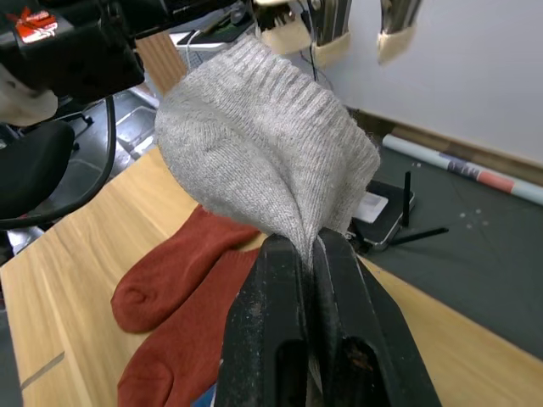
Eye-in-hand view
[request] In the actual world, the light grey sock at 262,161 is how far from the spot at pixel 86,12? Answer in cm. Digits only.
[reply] 8.4
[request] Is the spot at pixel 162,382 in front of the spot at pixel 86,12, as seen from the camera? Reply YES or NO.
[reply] NO
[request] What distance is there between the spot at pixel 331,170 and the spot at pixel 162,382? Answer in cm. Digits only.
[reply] 23.8
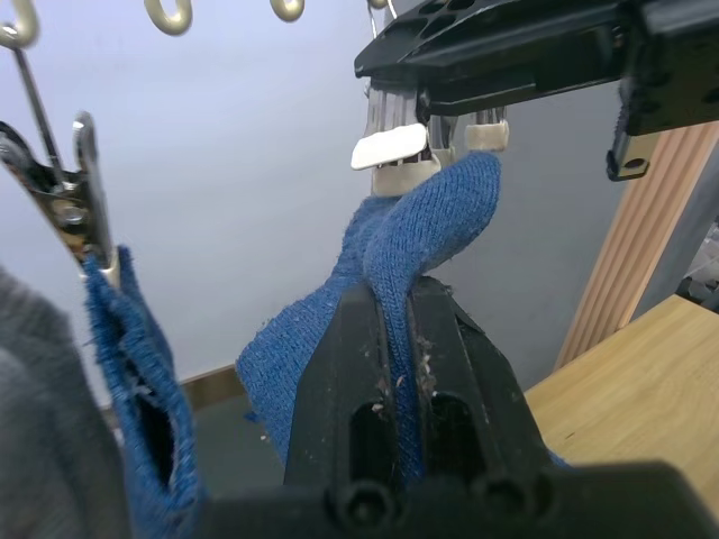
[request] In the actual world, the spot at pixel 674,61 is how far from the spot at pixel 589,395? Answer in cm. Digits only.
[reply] 30.2
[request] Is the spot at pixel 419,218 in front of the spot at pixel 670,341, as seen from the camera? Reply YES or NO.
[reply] YES
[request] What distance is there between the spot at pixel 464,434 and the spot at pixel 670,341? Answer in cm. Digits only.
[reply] 44.5
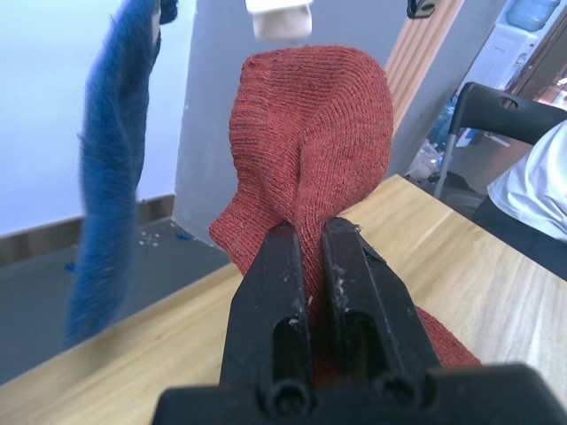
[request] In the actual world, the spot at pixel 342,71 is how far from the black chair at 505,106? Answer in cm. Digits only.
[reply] 100.9
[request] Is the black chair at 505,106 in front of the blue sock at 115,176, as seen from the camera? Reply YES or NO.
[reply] NO
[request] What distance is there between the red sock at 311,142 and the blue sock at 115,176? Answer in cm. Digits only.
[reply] 9.1
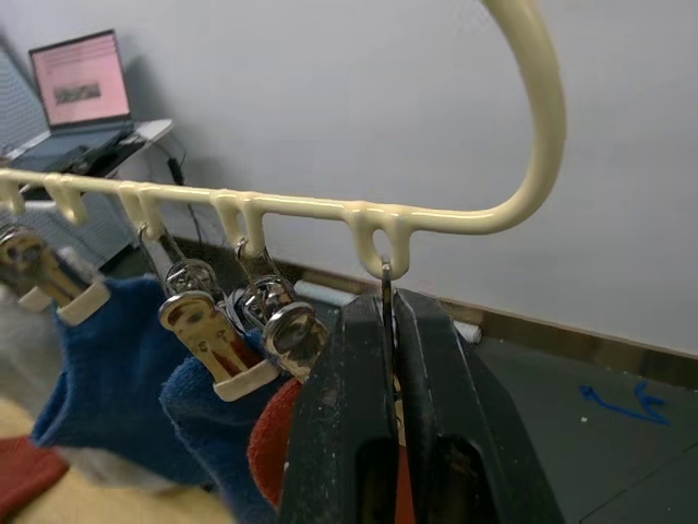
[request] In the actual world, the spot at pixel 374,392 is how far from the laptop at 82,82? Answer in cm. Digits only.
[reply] 129.4
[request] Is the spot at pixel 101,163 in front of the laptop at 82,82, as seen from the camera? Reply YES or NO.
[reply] YES
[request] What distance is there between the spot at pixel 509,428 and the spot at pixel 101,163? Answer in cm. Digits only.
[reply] 103.0
